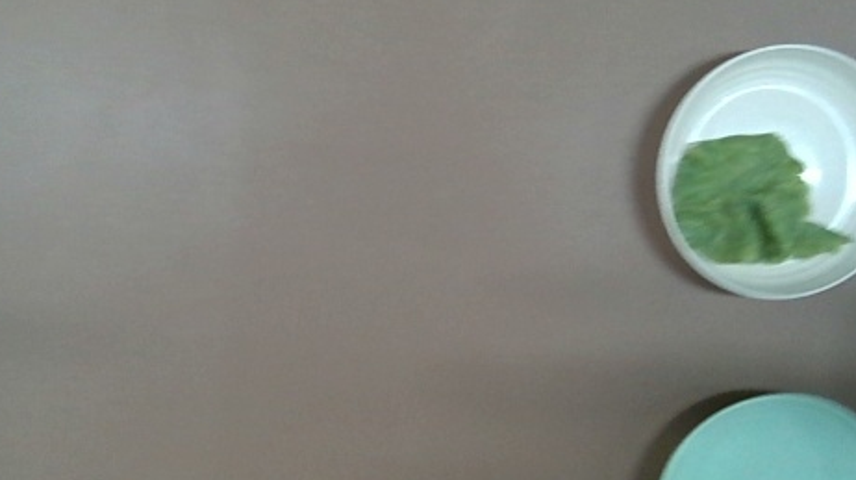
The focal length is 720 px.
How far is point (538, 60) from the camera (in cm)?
57.3
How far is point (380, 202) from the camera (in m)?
0.58
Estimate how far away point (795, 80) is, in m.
0.56
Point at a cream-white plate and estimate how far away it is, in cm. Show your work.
Location: (836, 115)
Endpoints: (784, 45), (784, 297)
Size in pixels = 297 - 45 = 252 px
Physical size ≈ 19.8 cm
Distance = focal length · physical size / size in pixels = 720 · 19.8 / 252 = 56.6 cm
